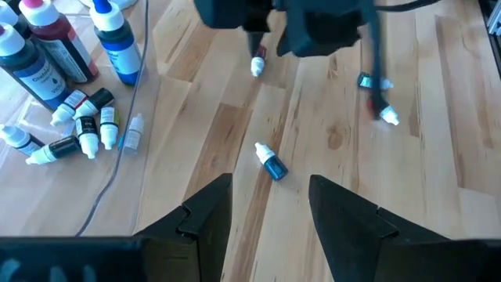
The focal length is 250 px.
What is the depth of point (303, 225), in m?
0.269
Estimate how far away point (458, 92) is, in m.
0.380
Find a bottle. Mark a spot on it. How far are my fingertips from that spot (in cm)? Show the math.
Where the fingertips would meet: pixel (275, 187), depth ≈ 11.0 cm
Bottle: pixel (51, 27), depth ≈ 24.9 cm
Ahead = object depth - fingertip depth = 24.9 - 11.0 = 13.9 cm
Right of the fingertips ≈ -21.0 cm
Down from the fingertips ≈ -13.3 cm
Total distance = sqrt(ahead^2 + right^2 + down^2) = sqrt(13.9^2 + (-21.0)^2 + (-13.3)^2) = 28.5 cm
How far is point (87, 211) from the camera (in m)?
0.255
